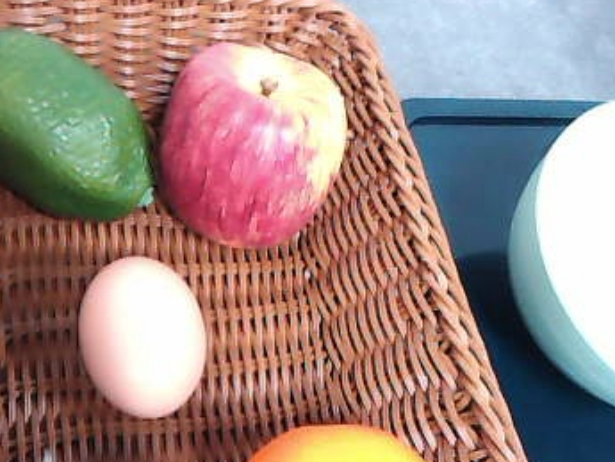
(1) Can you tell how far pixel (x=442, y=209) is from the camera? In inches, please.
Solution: 15.9 inches
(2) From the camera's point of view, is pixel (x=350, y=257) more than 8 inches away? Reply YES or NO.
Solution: YES
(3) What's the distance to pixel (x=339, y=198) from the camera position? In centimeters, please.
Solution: 34.8 centimeters
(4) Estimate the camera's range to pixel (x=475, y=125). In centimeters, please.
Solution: 44.2 centimeters
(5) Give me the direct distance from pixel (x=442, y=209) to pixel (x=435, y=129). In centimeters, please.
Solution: 5.0 centimeters
